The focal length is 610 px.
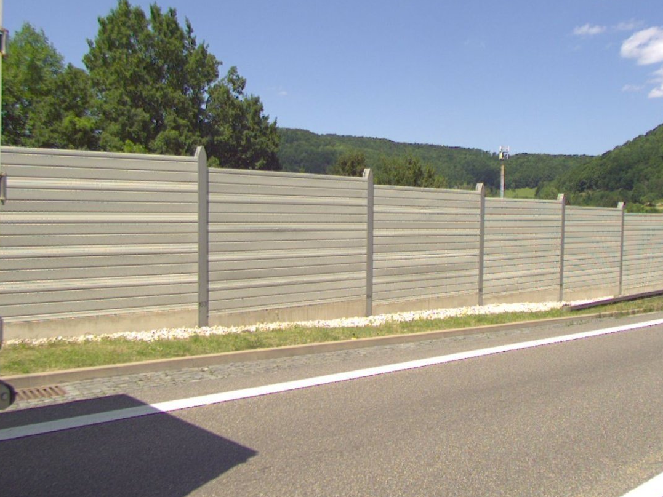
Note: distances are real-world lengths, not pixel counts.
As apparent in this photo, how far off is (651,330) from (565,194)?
22.2 feet

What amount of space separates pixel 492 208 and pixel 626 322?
13.7 feet

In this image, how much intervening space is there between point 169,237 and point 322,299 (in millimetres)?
3490

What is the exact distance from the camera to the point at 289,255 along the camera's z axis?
11.8 m

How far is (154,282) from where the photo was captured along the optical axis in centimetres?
1011

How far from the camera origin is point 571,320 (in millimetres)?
13668

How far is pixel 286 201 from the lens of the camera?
38.3 feet

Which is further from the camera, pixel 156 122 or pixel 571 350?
pixel 156 122

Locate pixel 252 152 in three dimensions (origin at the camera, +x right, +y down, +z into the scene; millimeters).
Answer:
(-4952, -5787, 38167)

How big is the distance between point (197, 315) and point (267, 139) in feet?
98.0

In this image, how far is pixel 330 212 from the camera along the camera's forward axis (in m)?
12.4

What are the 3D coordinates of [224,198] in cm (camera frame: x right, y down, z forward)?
(-191, -84, 1080)

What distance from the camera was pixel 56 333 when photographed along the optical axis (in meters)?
9.32

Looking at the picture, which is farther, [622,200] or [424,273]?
[622,200]

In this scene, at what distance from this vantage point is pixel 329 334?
10.0 meters

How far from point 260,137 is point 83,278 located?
2878 centimetres

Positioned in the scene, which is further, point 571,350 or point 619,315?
point 619,315

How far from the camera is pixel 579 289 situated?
19.0m

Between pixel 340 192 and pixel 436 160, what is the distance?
38.2m

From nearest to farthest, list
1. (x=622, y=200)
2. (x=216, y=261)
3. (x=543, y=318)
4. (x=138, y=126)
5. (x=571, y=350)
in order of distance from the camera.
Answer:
(x=571, y=350) → (x=216, y=261) → (x=543, y=318) → (x=622, y=200) → (x=138, y=126)

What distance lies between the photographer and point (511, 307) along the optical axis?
1554cm

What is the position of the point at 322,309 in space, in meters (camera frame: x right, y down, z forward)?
(-0.19, 1.18, 12.34)

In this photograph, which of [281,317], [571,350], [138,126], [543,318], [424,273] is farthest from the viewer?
[138,126]
